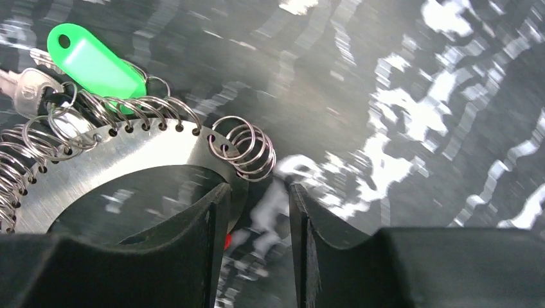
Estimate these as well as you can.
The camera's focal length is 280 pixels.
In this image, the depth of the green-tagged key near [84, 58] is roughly one hundred twenty-four millimetres.
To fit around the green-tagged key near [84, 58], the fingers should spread twenty-one millimetres.
